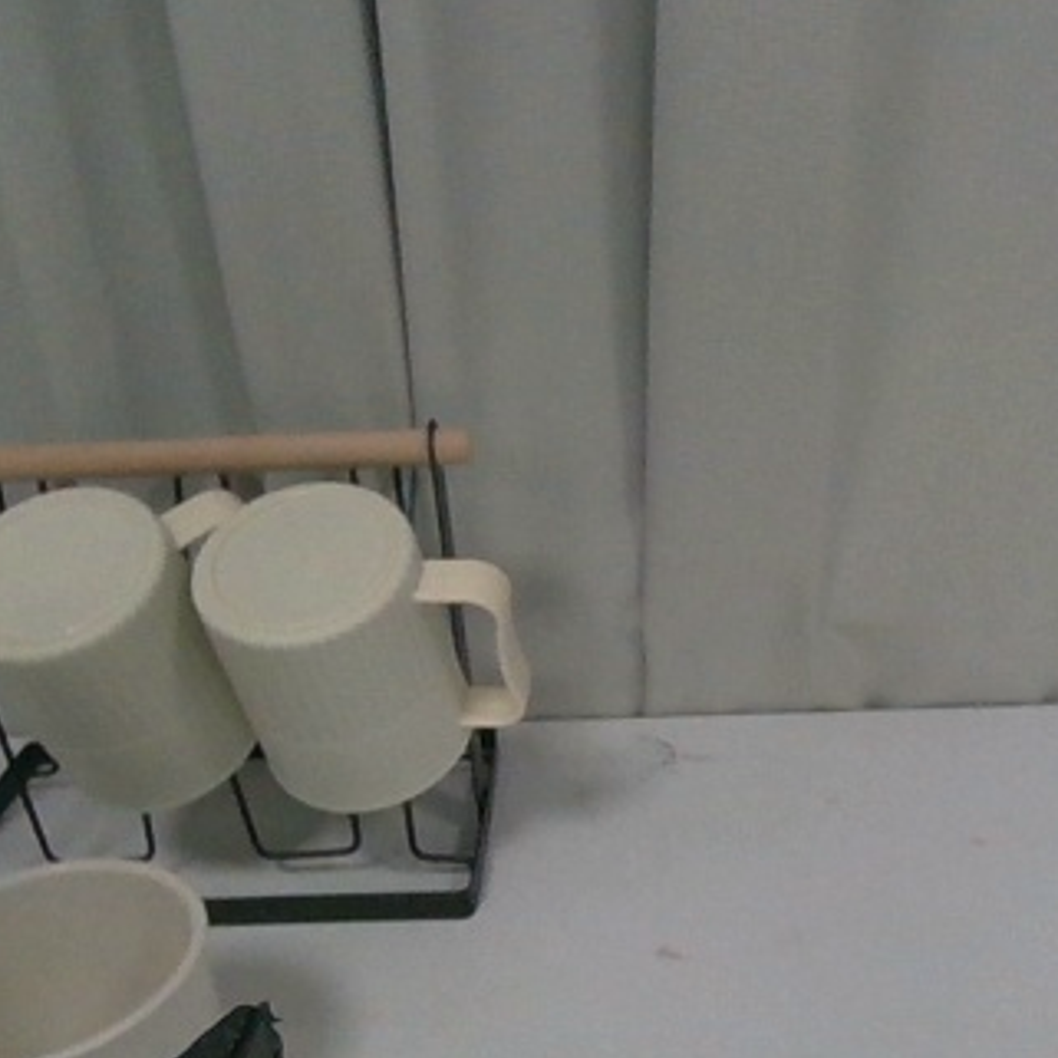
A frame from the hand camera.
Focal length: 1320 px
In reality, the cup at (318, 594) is 4 inches wide.
